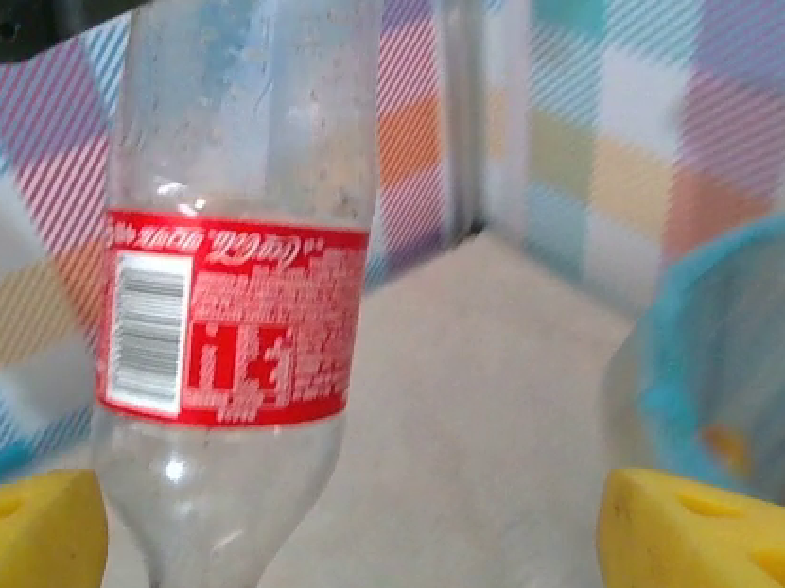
**Suppose the hanging bottle at 237,324 gets nudged to the right in the picture; would it end up more centred?
A. yes
B. no**
A.

**If you faced the camera, which of your ears, left or right, would be nearer to the blue-lined bin at 776,341?
A. left
B. right**
A.

